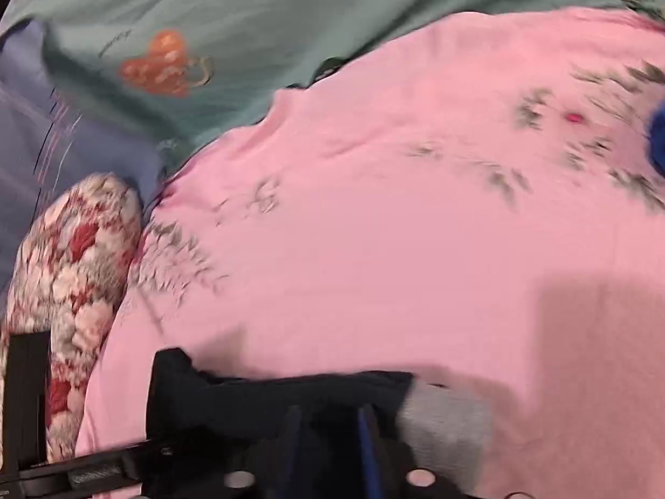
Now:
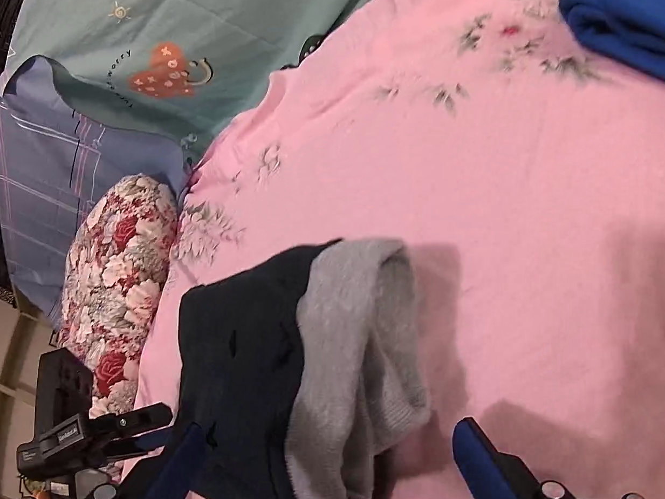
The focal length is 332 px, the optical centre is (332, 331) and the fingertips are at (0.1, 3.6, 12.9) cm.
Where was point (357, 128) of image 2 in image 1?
[386, 187]
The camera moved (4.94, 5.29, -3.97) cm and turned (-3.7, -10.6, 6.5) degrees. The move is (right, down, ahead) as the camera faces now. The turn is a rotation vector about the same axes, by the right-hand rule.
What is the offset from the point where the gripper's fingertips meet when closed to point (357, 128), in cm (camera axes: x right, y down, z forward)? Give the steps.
In image 1: (386, 187)
Lens distortion: large, but it has little effect on this depth
Without the rotation = (386, 187) rotated by (3.7, 10.6, -6.5) degrees = (435, 144)
Disparity in x = 435 − 357 = 78 px
Pixels from centre = 435 − 332 = 103 px
Depth = (focal length × move right − pixels from centre × move ahead) / disparity = (332 × 4.94 − 103 × (-3.97)) / 78 = (1640.08 − (-408.91)) / 78 = 2048.99 / 78 = 26.3 cm
Right of the camera ≈ 2.3 cm
Down from the camera ≈ -18.7 cm
From the fingertips = (right, down, depth) − fingertips = (2.3, -18.7, 26.3) − (0.1, 3.6, 12.9) = (2.2, -22.3, 13.4) cm
If I closed now, would that point be between the fingertips? no
